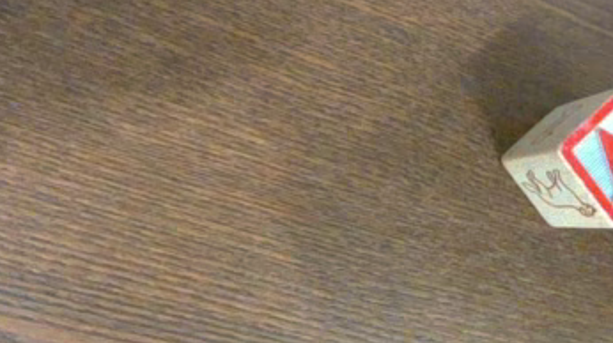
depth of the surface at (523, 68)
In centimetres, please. 19.5 centimetres
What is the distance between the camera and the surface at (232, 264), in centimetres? 17.0 centimetres
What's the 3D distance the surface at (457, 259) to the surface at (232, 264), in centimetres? 7.2 centimetres
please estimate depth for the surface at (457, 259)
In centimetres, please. 18.4 centimetres
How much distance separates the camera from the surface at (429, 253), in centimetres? 18.3 centimetres
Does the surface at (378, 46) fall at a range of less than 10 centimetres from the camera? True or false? False
